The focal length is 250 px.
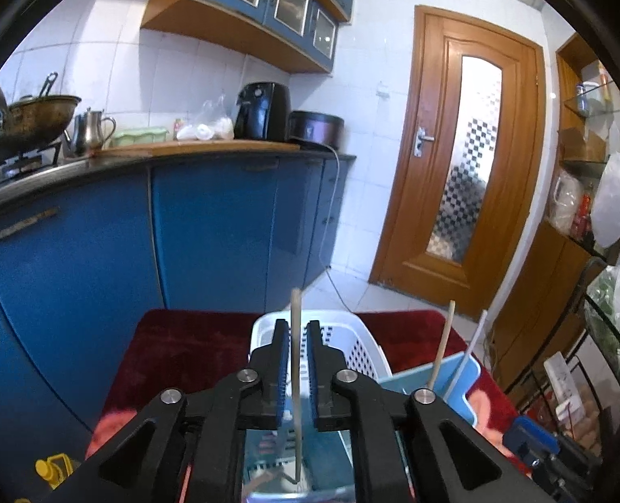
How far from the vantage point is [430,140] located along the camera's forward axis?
3.899 feet

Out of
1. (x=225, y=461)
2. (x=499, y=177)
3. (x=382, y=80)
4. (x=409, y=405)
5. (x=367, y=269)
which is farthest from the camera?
(x=367, y=269)

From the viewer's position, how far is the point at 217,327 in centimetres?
34.5

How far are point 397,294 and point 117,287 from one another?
60.42 inches

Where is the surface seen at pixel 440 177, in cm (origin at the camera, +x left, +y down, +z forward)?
(-74.7, -42.7, 124.0)

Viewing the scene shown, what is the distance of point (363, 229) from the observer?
5.109 feet

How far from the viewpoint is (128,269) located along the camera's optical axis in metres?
0.42

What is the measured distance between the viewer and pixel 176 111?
2.713 ft

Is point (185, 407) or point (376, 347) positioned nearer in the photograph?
point (185, 407)

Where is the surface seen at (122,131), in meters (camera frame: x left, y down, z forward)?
(0.680, -0.455, 0.642)

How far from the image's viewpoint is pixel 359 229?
1.57 meters

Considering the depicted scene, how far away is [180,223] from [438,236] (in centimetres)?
137.3

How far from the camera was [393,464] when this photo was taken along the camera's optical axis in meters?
0.04

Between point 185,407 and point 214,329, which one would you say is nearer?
point 185,407

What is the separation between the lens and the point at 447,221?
131.5 cm

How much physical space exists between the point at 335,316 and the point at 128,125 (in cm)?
97.0

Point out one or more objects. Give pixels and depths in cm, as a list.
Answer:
- pale chopstick (296, 348): 11.2 cm
- white basket (361, 348): 26.7 cm

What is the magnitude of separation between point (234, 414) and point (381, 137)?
1513mm
